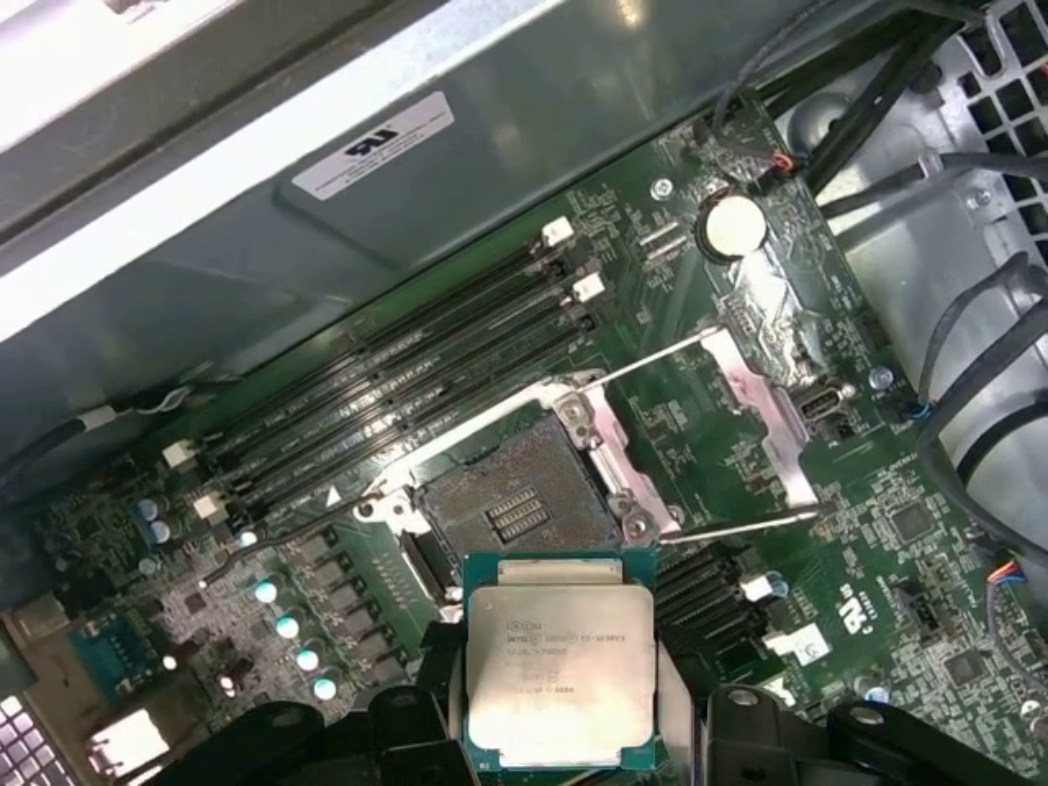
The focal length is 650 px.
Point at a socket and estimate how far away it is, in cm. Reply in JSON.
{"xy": [516, 511], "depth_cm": 23.3}
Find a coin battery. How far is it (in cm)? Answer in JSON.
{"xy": [734, 221], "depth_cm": 21.9}
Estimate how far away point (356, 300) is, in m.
0.221
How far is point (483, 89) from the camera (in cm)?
11.7
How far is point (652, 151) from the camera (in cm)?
22.3
